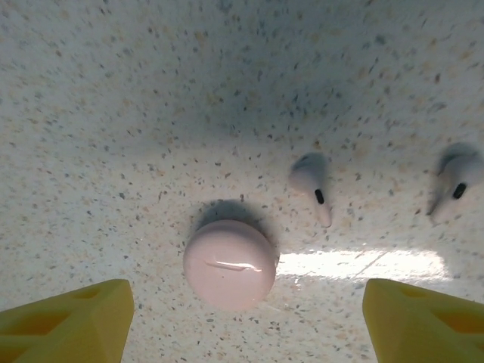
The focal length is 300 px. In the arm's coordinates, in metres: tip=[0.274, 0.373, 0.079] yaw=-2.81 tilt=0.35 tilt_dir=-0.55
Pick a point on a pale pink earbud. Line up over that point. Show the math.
Pale pink earbud: at (463, 173)
Spot straight below the gripper: (275, 225)
Offset right in the picture ≈ 0.081 m
Offset up in the picture ≈ 0.030 m
Picture right, in the arm's axes = (cos(yaw), sin(yaw)) = (cos(-2.81), sin(-2.81)) = (-0.946, -0.326)
Picture up, in the arm's axes = (-sin(yaw), cos(yaw)) = (0.326, -0.946)
Move = offset right × picture right + offset up × picture up = 0.081 × (-0.946, -0.326) + 0.030 × (0.326, -0.946) = (-0.067, -0.055) m
New position = tip + move = (0.274, 0.373) + (-0.067, -0.055) = (0.207, 0.318) m
Distance to move = √((-0.067)² + (-0.055)²) = 0.087 m
Lined up before moving (within 0.02 m)? 0.087 ≥ 0.02, so no
